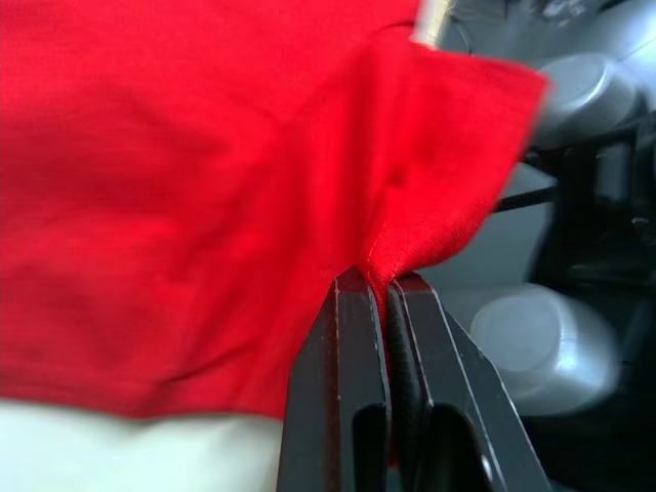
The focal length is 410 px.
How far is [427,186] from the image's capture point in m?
0.100

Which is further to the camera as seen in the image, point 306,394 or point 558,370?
point 558,370

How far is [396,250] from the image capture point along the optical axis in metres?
0.085

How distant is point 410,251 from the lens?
8.7cm

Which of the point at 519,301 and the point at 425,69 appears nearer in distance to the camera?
the point at 425,69

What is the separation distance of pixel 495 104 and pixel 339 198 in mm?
50

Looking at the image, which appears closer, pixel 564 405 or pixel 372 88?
pixel 372 88

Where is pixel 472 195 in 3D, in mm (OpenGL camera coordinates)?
(34, 12, -95)

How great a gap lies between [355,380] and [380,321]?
0.019 metres

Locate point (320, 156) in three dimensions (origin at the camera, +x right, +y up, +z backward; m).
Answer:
(-0.002, 0.026, -0.120)

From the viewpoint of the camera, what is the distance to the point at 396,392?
0.224ft

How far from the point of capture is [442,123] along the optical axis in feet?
0.361

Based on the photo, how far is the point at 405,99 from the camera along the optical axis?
11.4 cm

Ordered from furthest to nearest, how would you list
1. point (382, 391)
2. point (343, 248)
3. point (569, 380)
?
point (569, 380), point (343, 248), point (382, 391)

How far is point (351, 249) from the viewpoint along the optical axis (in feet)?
0.334

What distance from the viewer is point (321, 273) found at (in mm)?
104

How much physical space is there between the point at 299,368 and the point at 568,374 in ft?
0.929

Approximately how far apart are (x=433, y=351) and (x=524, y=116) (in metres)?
0.078

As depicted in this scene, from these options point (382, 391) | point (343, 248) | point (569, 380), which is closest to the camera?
point (382, 391)

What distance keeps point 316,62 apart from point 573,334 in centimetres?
26.0

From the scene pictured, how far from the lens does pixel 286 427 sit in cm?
5.7

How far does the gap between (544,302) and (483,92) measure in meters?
0.245

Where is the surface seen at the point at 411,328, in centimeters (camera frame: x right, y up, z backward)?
(1.4, -1.4, -6.9)
